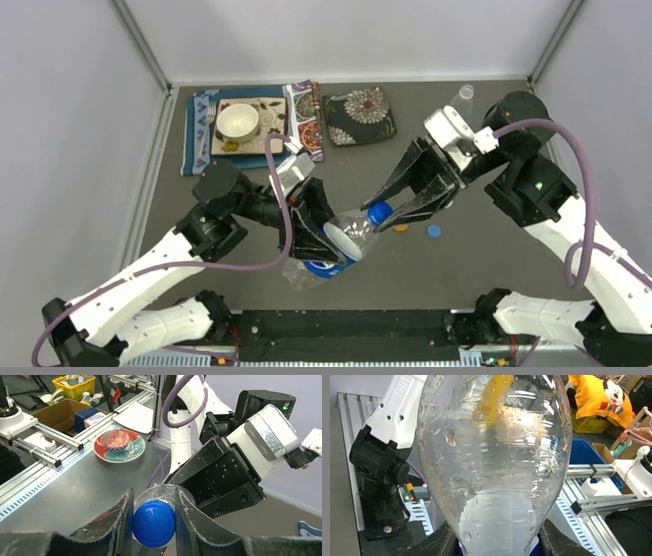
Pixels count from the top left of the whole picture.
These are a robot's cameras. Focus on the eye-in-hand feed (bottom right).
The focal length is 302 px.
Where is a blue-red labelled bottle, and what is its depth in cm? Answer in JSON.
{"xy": [492, 445], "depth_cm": 8.5}
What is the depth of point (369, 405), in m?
0.74
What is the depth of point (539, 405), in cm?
9.0
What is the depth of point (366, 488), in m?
0.52
